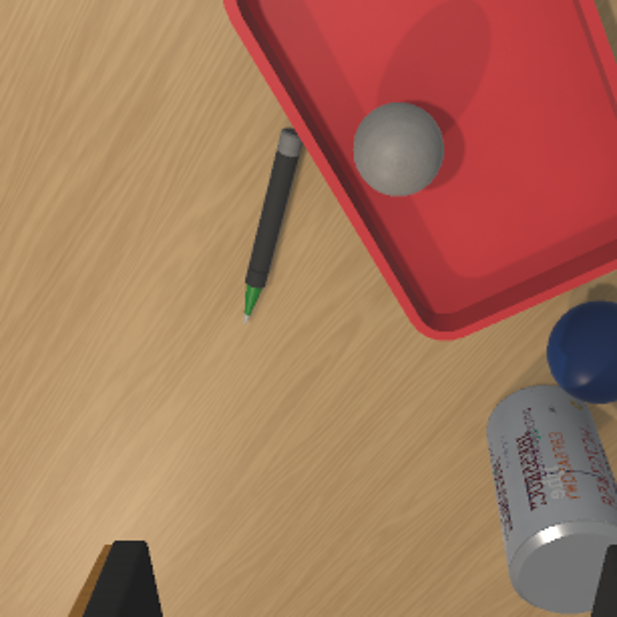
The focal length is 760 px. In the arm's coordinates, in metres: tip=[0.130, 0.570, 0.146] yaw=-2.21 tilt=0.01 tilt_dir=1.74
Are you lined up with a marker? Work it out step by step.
Marker: at (272, 216)
Where the gripper would land: (388, 162)
Gap right in the image ≈ -0.059 m
Gap up in the image ≈ -0.040 m
Image right, in the arm's axes = (cos(yaw), sin(yaw)) = (cos(-2.21), sin(-2.21)) = (-0.597, -0.803)
Image up, in the arm's axes = (-sin(yaw), cos(yaw)) = (0.803, -0.597)
Move = gap right × image right + gap up × image up = -0.059 × (-0.597, -0.803) + (-0.040) × (0.803, -0.597) = (0.003, 0.071) m
Goal = tip + move = (0.130, 0.570) + (0.003, 0.071) = (0.133, 0.641) m
Length of the move = √(0.003² + 0.071²) = 0.071 m
Lined up (within 0.02 m)? 0.071 ≥ 0.02, so no
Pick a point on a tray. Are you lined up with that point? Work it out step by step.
Tray: at (499, 113)
Where the gripper would land: (388, 162)
Gap right in the image ≈ 0.053 m
Gap up in the image ≈ 0.012 m
Image right, in the arm's axes = (cos(yaw), sin(yaw)) = (cos(-2.21), sin(-2.21)) = (-0.597, -0.803)
Image up, in the arm's axes = (-sin(yaw), cos(yaw)) = (0.803, -0.597)
Move = gap right × image right + gap up × image up = 0.053 × (-0.597, -0.803) + 0.012 × (0.803, -0.597) = (-0.022, -0.050) m
Goal = tip + move = (0.130, 0.570) + (-0.022, -0.050) = (0.108, 0.520) m
Length of the move = √((-0.022)² + (-0.050)²) = 0.055 m
Lined up (within 0.02 m)? 0.055 ≥ 0.02, so no
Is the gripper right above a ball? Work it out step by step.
Ball: at (398, 149)
Where the gripper would land: (388, 162)
Gap right in the image ≈ 0.004 m
Gap up in the image ≈ 0.006 m
Image right, in the arm's axes = (cos(yaw), sin(yaw)) = (cos(-2.21), sin(-2.21)) = (-0.597, -0.803)
Image up, in the arm's axes = (-sin(yaw), cos(yaw)) = (0.803, -0.597)
Move = gap right × image right + gap up × image up = 0.004 × (-0.597, -0.803) + 0.006 × (0.803, -0.597) = (0.002, -0.007) m
Goal = tip + move = (0.130, 0.570) + (0.002, -0.007) = (0.132, 0.563) m
Length of the move = √(0.002² + (-0.007)²) = 0.007 m
Lined up (within 0.02 m)? 0.007 < 0.02, so yes
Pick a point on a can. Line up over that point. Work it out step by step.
Can: at (553, 497)
Where the gripper would land: (388, 162)
Gap right in the image ≈ 0.086 m
Gap up in the image ≈ -0.149 m
Image right, in the arm's axes = (cos(yaw), sin(yaw)) = (cos(-2.21), sin(-2.21)) = (-0.597, -0.803)
Image up, in the arm's axes = (-sin(yaw), cos(yaw)) = (0.803, -0.597)
Move = gap right × image right + gap up × image up = 0.086 × (-0.597, -0.803) + (-0.149) × (0.803, -0.597) = (-0.171, 0.020) m
Goal = tip + move = (0.130, 0.570) + (-0.171, 0.020) = (-0.041, 0.590) m
Length of the move = √((-0.171)² + 0.020²) = 0.172 m
Lined up already (within 0.02 m)? 0.172 ≥ 0.02, so no
